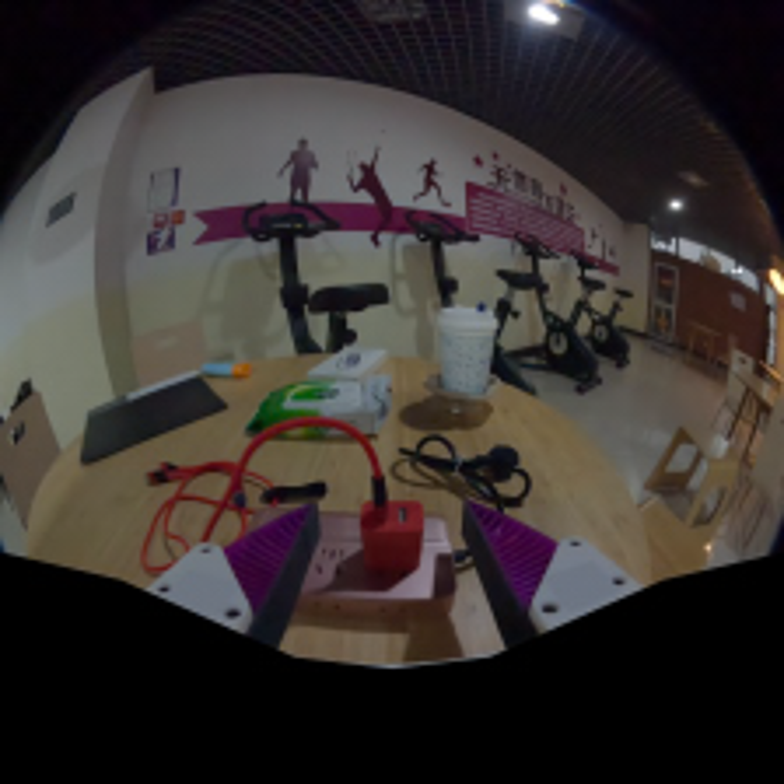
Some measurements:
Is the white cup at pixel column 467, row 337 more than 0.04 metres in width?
yep

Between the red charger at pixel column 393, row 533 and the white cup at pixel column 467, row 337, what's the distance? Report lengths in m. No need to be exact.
about 0.30 metres

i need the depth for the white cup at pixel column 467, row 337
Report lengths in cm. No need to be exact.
about 40 centimetres

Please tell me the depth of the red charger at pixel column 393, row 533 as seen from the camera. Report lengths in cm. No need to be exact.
about 16 centimetres

